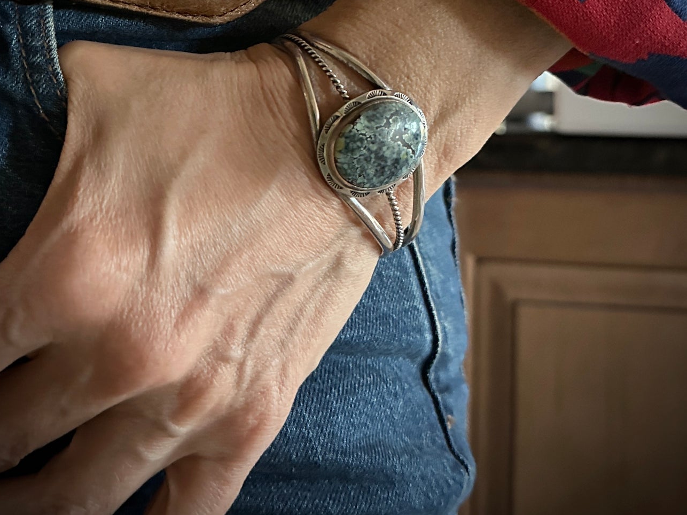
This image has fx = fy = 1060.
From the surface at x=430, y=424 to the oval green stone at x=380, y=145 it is twelve centimetres.
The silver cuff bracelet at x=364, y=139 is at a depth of twenty-seven centimetres.
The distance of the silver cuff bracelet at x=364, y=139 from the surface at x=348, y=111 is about one centimetre.
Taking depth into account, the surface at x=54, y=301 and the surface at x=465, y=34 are twelve centimetres apart.
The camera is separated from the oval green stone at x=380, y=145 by twenty-seven centimetres.
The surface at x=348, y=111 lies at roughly twenty-seven centimetres from the camera.
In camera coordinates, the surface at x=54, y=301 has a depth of twenty-six centimetres.
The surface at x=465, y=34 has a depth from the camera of twenty-eight centimetres.
